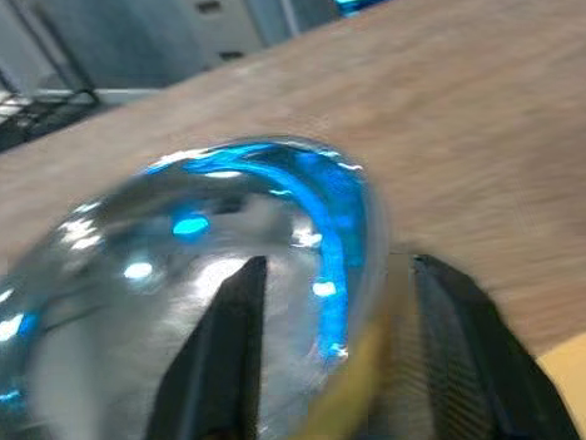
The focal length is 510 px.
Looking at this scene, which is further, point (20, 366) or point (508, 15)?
point (508, 15)

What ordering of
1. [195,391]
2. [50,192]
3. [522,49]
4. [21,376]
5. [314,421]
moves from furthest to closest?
[50,192]
[522,49]
[21,376]
[314,421]
[195,391]

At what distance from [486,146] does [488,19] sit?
161mm

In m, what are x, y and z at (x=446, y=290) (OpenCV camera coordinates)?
(0.027, 0.012, 0.089)

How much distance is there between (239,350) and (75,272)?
157 mm

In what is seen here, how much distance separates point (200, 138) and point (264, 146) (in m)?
0.201

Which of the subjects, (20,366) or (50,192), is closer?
(20,366)

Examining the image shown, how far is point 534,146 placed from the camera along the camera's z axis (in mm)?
247

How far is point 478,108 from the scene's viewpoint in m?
0.288

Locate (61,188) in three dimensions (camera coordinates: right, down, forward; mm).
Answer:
(-195, -27, 420)

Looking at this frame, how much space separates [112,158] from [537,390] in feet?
1.357

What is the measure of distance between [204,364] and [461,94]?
278 mm

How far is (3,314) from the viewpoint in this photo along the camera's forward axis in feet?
0.646

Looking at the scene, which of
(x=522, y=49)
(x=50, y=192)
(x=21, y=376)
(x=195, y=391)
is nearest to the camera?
(x=195, y=391)

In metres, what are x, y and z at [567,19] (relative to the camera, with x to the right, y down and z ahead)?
(0.180, -0.131, 0.327)

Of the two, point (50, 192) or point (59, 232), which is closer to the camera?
point (59, 232)

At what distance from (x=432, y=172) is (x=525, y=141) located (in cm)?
4.8

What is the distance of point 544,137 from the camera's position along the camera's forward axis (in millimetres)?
249

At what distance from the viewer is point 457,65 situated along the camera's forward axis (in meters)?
0.334

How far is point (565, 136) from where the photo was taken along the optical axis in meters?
0.244

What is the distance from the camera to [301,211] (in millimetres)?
185

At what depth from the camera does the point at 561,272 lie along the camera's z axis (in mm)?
188

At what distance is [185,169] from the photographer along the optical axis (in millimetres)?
219
